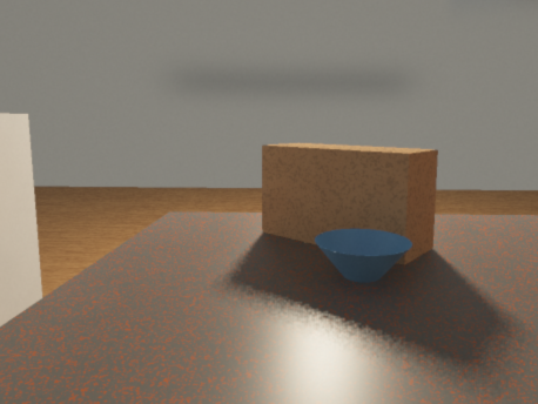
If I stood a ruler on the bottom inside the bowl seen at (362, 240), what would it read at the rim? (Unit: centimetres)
3.2 cm
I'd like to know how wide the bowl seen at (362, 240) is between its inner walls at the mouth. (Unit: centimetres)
9.3 cm
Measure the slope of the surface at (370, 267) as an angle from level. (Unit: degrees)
51°
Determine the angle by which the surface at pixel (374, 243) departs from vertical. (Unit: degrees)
39°
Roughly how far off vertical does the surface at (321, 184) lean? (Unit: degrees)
0°
